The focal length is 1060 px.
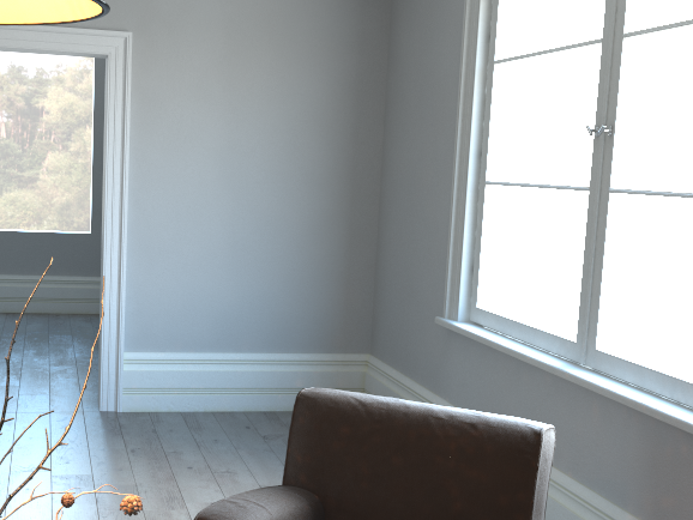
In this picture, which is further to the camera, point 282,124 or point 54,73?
point 54,73

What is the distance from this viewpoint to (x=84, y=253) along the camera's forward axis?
10.0 m

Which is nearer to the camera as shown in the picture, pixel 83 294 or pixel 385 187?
pixel 385 187

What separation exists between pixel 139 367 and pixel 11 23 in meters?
4.93

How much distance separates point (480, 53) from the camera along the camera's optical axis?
16.9 ft

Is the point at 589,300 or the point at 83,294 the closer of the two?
the point at 589,300

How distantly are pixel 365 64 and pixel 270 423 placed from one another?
2.22 m

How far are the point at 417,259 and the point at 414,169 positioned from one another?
0.51m

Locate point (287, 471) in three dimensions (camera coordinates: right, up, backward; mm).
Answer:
(-186, -663, -3296)

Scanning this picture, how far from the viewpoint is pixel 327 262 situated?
6.51 metres

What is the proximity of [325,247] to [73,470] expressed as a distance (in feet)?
7.22

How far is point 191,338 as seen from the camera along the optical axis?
632 centimetres

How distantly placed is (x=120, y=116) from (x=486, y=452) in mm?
3735

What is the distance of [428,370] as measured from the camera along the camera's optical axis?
564cm

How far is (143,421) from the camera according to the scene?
6.02 meters

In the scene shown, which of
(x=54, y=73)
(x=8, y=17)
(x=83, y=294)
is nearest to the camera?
(x=8, y=17)

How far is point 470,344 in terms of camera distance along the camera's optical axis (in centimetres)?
511

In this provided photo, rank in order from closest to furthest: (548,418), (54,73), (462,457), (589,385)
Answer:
(462,457)
(589,385)
(548,418)
(54,73)

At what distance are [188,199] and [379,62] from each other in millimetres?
1414

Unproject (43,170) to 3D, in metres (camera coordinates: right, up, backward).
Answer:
(-3.48, 1.03, -12.12)

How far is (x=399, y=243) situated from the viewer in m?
6.16

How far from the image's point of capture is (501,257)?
5274 millimetres

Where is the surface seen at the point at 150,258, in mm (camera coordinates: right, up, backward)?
(-1154, 11, -6210)
